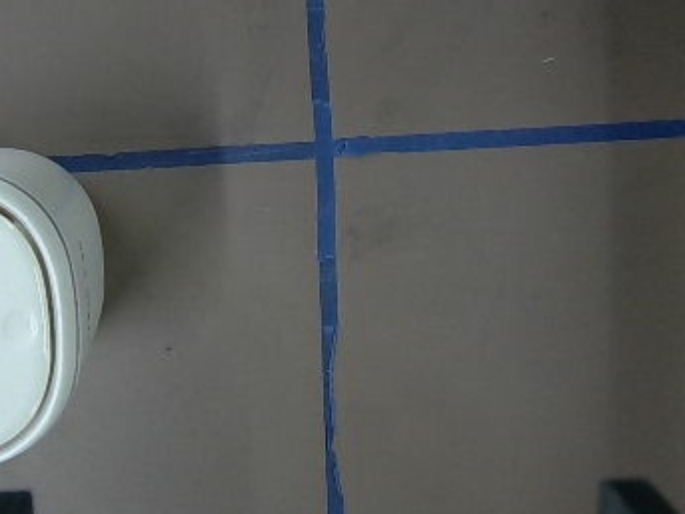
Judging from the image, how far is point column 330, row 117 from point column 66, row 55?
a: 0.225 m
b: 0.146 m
b
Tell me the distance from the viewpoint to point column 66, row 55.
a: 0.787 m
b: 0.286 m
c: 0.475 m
c
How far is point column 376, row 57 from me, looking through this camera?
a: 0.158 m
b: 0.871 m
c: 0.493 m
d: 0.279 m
c
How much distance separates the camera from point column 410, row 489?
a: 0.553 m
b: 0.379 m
a
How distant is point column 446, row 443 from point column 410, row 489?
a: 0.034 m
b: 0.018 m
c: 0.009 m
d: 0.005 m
a
